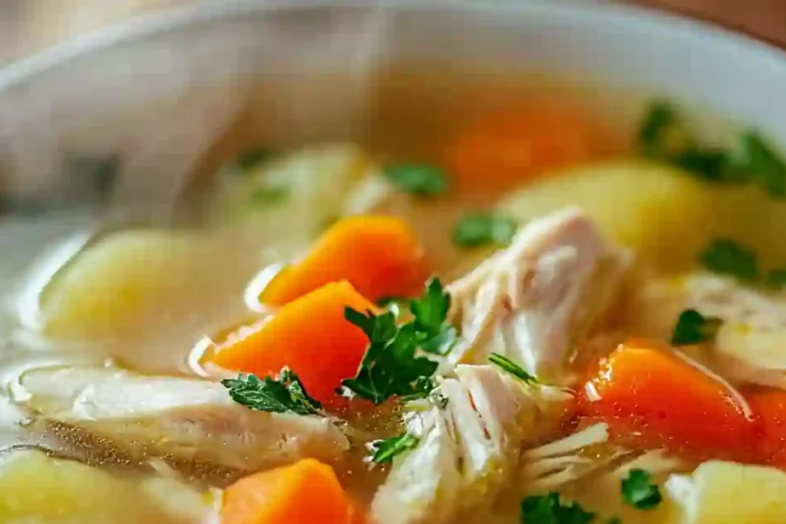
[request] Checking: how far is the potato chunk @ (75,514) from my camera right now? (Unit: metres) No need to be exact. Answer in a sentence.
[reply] The distance between the lens and the potato chunk @ (75,514) is 0.28 metres.
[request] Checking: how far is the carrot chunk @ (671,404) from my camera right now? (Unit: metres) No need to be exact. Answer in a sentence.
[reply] The distance between the lens and the carrot chunk @ (671,404) is 0.30 metres.
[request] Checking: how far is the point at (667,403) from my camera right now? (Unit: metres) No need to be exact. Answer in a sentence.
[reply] The distance between the lens and the point at (667,403) is 0.30 metres.
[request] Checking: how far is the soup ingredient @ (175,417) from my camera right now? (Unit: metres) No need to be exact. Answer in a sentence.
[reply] The distance between the lens and the soup ingredient @ (175,417) is 0.30 metres.
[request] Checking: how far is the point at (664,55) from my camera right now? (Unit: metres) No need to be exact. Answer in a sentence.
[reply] The distance between the lens and the point at (664,55) is 0.38 metres.
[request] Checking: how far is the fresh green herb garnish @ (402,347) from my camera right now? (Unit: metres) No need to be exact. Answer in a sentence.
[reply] The distance between the lens and the fresh green herb garnish @ (402,347) is 0.30 metres.
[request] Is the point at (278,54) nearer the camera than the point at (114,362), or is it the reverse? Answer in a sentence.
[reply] From the camera's viewpoint, the closer of the point at (278,54) and the point at (114,362) is the point at (114,362).
